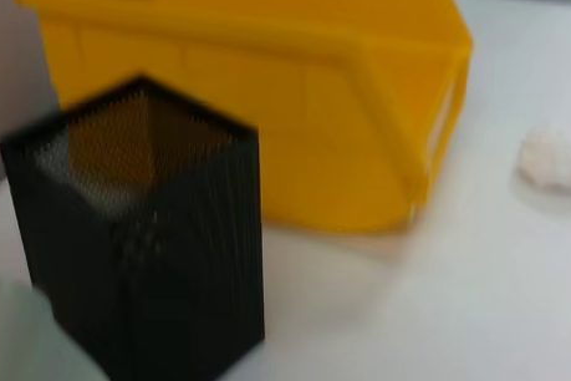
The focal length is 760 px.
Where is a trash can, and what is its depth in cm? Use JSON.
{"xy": [253, 72], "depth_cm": 36.0}
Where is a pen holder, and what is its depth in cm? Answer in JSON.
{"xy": [147, 248], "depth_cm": 26.0}
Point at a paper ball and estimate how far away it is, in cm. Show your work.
Pixel: (562, 157)
Edges: (554, 190), (569, 130)
Span in pixels = sqrt((569 - 554)^2 + (190 - 130)^2) = 62 px
Physical span: about 3.5 cm
Depth = focal length * physical span / span in pixels = 760 * 3.5 / 62 = 42.9 cm
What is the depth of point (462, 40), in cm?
44.2
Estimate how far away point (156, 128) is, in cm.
33.4
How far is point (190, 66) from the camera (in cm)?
37.4
